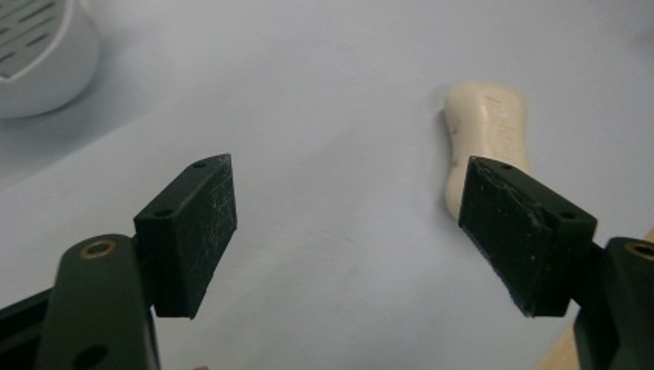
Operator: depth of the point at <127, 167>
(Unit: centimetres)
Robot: Estimated at 18.4 cm.
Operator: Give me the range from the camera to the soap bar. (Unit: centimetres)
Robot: Roughly 18.5 cm from the viewpoint.
